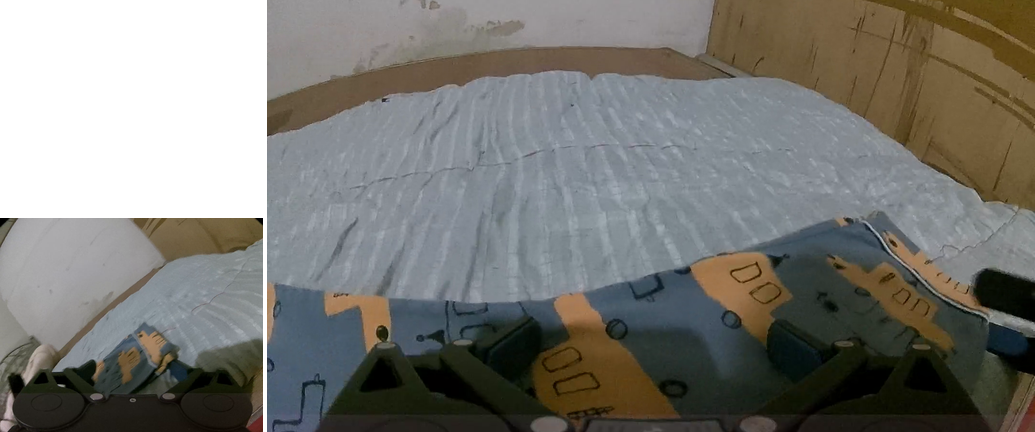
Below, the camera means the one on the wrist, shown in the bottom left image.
Need to know if the cream roll @ (41, 359) is further from the camera than pixel (56, 283). -> no
The cream roll @ (41, 359) is how far from pixel (81, 298)? Roughly is fine. Answer in a sentence. -> In the real scene, pixel (81, 298) and the cream roll @ (41, 359) are separated by 0.92 m, point to point.
From pixel (48, 274), how far is pixel (187, 299)? Roughly is fine. Tell me briefly. -> Straight-line distance, pixel (48, 274) to pixel (187, 299): 1.76 m.
For this image, determine the depth of pixel (115, 251). Roughly is fine. Answer in a sentence. -> The distance between the lens and pixel (115, 251) is 1.20 m.
Calculate the distance from pixel (115, 251) to pixel (220, 289). Roughly is fine. Answer in a sentence. -> The direct distance between pixel (115, 251) and pixel (220, 289) works out to 1.40 m.
How far is pixel (48, 274) from where the picture was taken? Roughly is fine. Answer in a sentence. -> The photo places pixel (48, 274) at a depth of 1.24 m.
